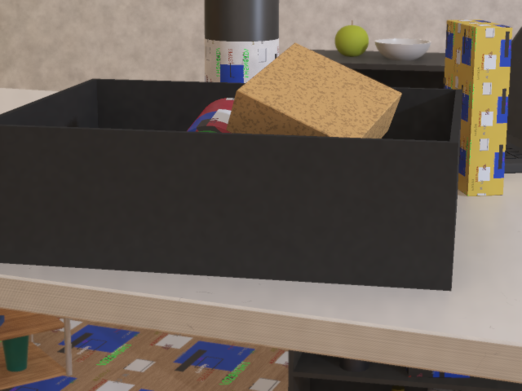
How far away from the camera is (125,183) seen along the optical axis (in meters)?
0.899

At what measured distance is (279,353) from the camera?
10.129 ft

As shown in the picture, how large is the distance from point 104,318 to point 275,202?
0.544ft

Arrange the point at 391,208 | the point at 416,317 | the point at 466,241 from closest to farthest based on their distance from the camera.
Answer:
the point at 416,317 → the point at 391,208 → the point at 466,241

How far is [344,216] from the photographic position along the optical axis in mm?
871

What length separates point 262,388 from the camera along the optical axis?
2.846 metres

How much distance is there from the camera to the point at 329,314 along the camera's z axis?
0.814 m

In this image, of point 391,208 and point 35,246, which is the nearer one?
point 391,208

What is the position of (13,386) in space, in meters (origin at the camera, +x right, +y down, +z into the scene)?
(-0.647, 0.500, 2.852)

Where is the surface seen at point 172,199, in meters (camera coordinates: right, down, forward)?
(-0.073, 0.003, 0.895)

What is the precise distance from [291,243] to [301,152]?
76mm

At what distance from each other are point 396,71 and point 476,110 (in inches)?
54.37

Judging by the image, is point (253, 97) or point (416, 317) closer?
point (416, 317)

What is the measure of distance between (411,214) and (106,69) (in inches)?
152.38

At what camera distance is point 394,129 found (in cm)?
114.3

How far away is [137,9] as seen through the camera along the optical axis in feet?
14.845

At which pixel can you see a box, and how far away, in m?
(482, 100), 1.155 m

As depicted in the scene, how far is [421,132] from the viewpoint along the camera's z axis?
1138 mm
